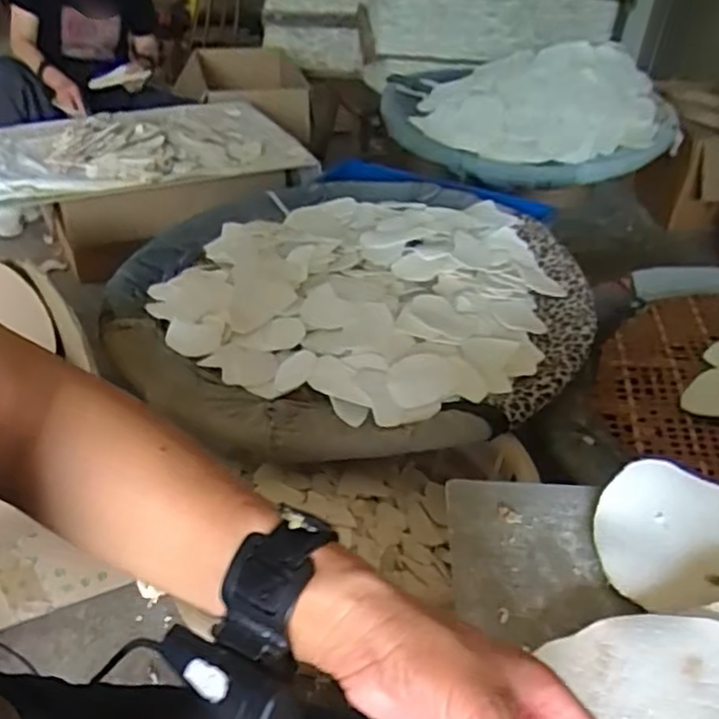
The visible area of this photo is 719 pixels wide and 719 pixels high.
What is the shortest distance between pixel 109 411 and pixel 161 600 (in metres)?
0.859

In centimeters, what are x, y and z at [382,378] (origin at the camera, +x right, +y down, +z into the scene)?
(3.4, 3.7, 107.2)

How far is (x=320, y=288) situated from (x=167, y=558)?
1.017 meters

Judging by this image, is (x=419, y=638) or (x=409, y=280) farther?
(x=409, y=280)

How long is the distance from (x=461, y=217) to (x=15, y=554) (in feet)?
3.778

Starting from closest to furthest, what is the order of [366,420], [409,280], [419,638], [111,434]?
[419,638] → [111,434] → [366,420] → [409,280]

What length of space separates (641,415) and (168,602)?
80.5cm

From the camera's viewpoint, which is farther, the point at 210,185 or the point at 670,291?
the point at 210,185

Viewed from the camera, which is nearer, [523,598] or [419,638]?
[419,638]

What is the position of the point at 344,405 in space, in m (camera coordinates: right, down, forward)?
(-0.024, 0.075, 1.036)

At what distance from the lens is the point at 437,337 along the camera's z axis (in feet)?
3.716

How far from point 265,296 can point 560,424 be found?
57.3cm

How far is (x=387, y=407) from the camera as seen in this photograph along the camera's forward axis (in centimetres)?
103.5

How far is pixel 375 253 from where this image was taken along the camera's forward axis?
144.3 centimetres

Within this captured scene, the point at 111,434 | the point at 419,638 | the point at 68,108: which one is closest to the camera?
the point at 419,638

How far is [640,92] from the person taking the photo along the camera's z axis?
2457 mm

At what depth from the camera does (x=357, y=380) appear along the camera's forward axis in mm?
1071

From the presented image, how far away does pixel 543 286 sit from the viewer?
133.9cm

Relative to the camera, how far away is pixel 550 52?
248.0 cm

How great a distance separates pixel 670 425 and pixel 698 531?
59.5 cm

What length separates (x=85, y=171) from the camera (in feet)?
6.503

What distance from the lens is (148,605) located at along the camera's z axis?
1.055 metres

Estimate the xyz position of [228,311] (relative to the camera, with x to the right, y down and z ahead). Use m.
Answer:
(-0.237, -0.077, 1.250)
